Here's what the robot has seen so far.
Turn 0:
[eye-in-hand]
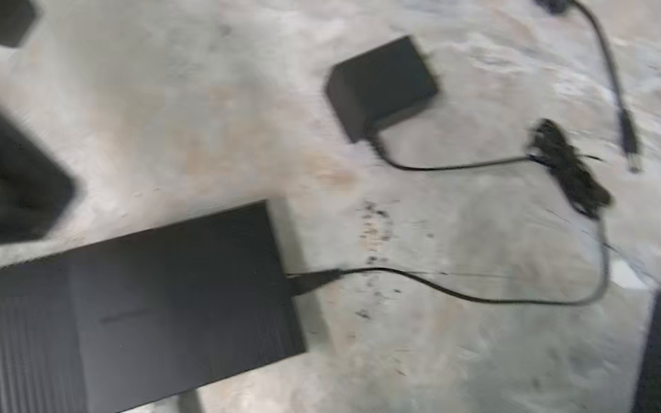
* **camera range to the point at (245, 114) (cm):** 25.3
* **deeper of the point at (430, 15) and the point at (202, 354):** point at (430, 15)
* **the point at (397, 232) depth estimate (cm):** 25.4
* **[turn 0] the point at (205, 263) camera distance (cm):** 19.8
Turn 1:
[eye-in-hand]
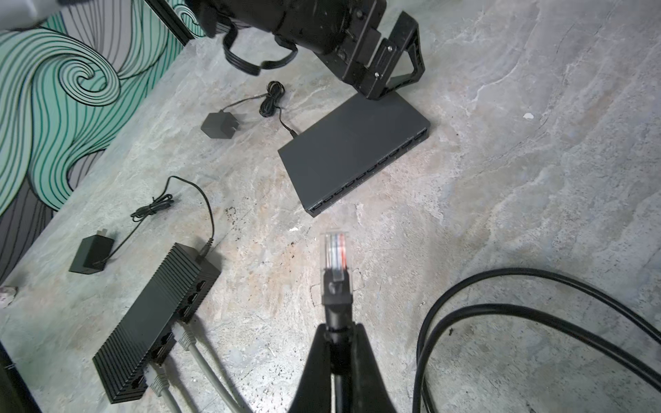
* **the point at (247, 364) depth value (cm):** 22.6
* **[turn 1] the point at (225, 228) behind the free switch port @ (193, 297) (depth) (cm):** 4.5
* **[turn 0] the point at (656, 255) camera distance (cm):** 28.7
